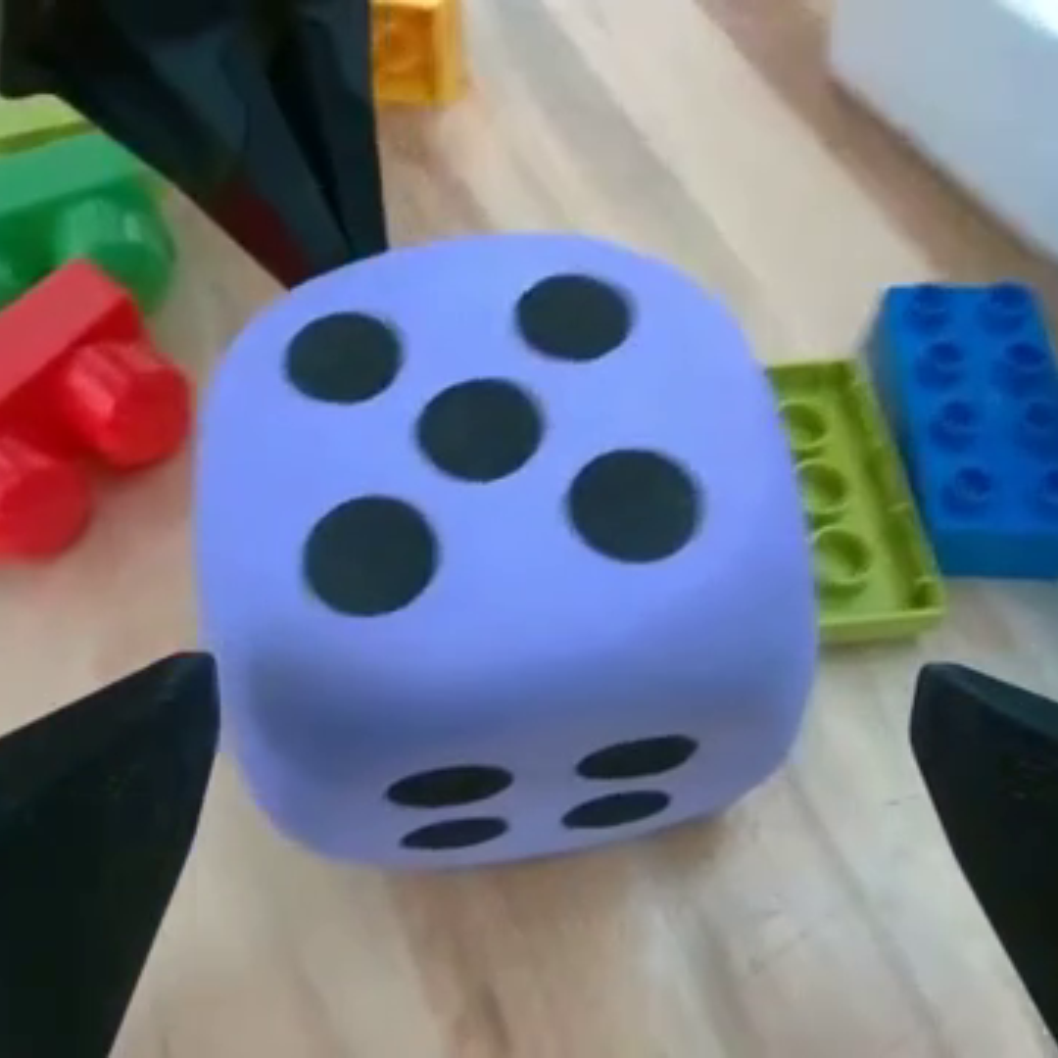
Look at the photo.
Give me the depth of the purple die. Roughly is fine.
Answer: ~12 cm
Test: the purple die width greater than 4 cm?
Answer: Yep
At what distance from the camera does the small green brick at (874, 562) appear? Roughly is fine.
Answer: ~19 cm
